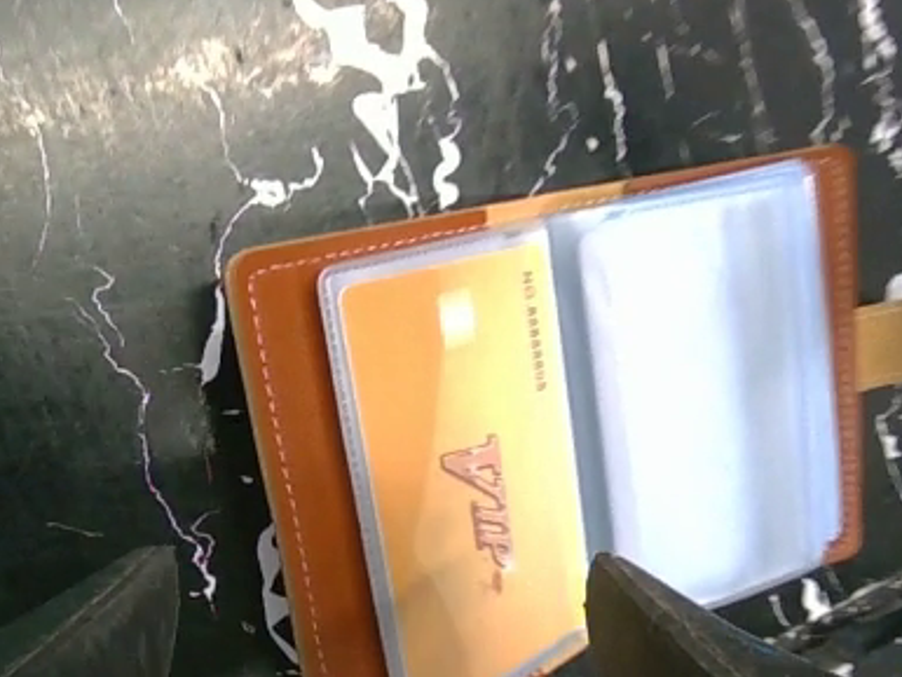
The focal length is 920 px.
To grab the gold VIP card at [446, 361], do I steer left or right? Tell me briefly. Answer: I'd say right.
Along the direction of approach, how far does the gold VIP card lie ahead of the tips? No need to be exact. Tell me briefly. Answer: 4 cm ahead.
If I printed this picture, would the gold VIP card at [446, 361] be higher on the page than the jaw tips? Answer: Yes.
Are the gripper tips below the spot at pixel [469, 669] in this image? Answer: No.
